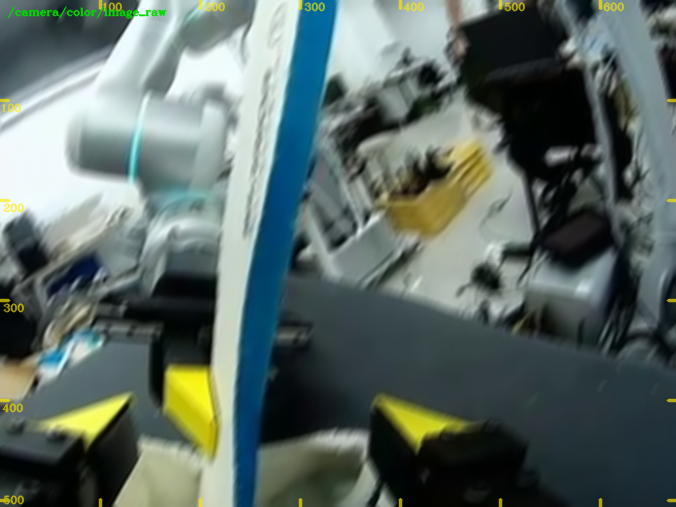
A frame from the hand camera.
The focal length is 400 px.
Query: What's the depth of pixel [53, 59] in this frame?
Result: 3.12 m.
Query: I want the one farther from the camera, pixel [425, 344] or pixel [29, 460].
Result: Pixel [425, 344].
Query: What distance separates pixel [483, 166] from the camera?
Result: 2.72 m.
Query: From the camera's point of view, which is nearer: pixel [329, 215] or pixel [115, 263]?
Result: Pixel [329, 215].
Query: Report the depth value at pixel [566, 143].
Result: 1.47 m.
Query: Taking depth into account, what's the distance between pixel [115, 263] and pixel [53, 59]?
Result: 2.50 m.
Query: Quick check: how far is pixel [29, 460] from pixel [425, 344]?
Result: 0.28 m.
